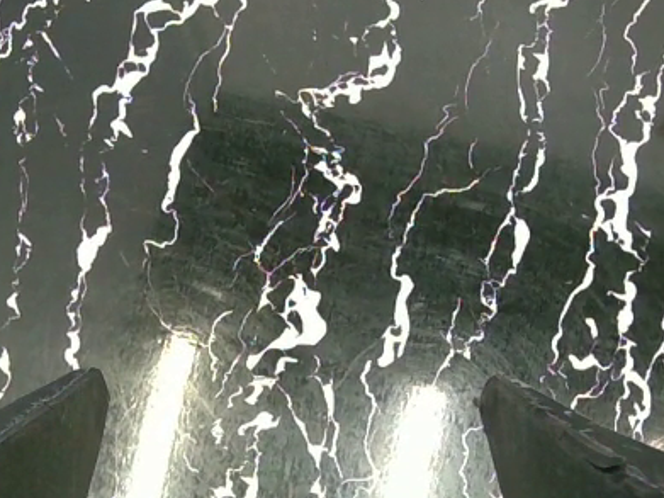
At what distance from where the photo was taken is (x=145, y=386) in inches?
14.25

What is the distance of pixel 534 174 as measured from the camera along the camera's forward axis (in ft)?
1.271

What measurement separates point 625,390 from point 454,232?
0.437ft

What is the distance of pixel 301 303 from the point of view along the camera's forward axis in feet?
1.221

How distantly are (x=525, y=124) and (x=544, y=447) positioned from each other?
12.02 inches

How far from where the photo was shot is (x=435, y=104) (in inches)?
15.29

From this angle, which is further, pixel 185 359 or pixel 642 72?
pixel 642 72

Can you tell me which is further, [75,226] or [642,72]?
[642,72]

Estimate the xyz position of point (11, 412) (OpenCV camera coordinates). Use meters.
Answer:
(-0.055, 0.028, 0.108)

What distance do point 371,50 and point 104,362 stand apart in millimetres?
233

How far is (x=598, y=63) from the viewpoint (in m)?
0.396

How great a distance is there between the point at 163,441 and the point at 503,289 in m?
0.210

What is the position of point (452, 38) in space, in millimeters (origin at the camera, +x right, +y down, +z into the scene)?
(69, -120, 393)

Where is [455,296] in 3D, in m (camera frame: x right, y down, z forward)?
(0.070, 0.027, 0.378)

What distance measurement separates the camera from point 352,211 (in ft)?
1.244

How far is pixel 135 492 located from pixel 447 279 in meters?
0.213

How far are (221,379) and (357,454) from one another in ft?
0.286

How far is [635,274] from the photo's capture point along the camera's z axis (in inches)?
15.16

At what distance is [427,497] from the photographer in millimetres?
365

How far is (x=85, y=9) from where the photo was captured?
1.255ft
